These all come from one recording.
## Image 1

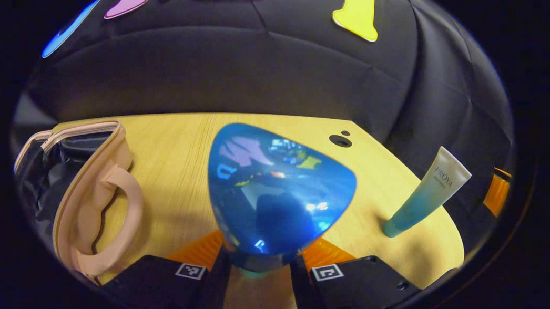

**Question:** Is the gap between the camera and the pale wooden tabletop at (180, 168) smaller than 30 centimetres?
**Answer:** Yes

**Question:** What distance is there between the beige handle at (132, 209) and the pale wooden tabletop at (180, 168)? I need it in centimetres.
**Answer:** 13.0 centimetres

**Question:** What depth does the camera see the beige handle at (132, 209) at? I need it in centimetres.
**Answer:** 10.4 centimetres

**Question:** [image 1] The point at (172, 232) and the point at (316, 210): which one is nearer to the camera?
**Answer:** The point at (316, 210)

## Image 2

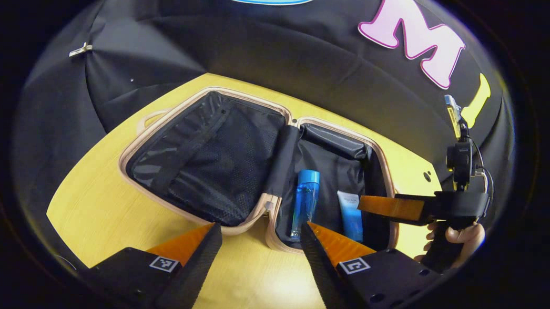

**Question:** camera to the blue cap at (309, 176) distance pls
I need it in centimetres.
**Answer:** 29.5 centimetres

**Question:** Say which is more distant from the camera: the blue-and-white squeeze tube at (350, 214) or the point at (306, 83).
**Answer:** The point at (306, 83)

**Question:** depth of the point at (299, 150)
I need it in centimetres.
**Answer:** 37.4 centimetres

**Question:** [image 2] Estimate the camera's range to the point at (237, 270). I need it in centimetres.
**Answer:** 17.8 centimetres

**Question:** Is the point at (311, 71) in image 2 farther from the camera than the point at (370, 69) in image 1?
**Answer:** Yes

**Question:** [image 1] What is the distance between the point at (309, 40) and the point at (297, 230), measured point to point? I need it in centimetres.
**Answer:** 38.3 centimetres

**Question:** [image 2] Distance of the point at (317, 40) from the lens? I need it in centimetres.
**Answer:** 32.5 centimetres

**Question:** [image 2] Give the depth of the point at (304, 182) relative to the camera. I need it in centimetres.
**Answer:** 29.3 centimetres

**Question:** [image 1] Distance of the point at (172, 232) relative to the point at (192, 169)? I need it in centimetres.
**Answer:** 11.6 centimetres

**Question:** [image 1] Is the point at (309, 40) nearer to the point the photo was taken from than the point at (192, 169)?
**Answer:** No

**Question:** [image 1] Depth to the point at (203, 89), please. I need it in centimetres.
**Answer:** 33.4 centimetres

